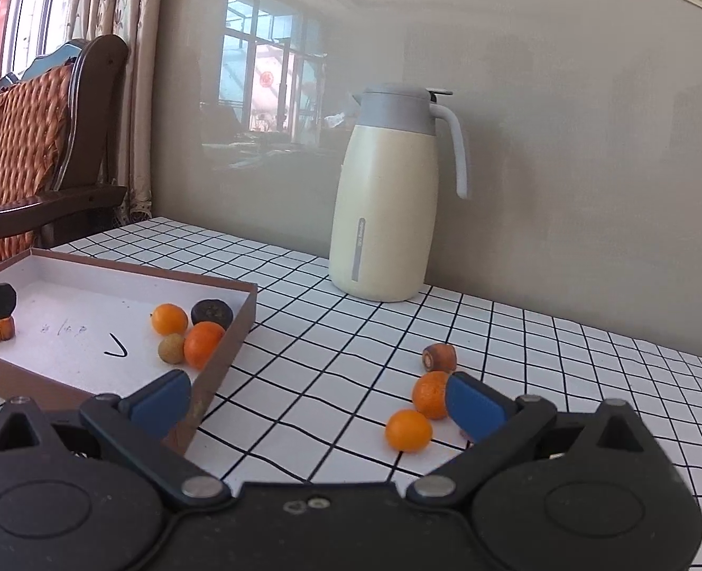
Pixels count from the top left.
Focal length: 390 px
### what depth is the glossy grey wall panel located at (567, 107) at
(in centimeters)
The estimated depth of the glossy grey wall panel located at (567, 107) from the camera is 45.9 centimeters.

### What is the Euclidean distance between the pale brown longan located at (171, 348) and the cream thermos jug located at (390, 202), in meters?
The cream thermos jug located at (390, 202) lies at a distance from the pale brown longan located at (171, 348) of about 0.293 meters.

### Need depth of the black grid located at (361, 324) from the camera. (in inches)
From the viewpoint of this photo, the black grid located at (361, 324) is 17.7 inches away.

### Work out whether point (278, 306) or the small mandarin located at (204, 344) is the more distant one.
Between point (278, 306) and the small mandarin located at (204, 344), the more distant from the lens is point (278, 306).

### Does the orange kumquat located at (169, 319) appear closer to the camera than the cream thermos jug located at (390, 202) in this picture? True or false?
true

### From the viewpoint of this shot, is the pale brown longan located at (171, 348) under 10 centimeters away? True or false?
false

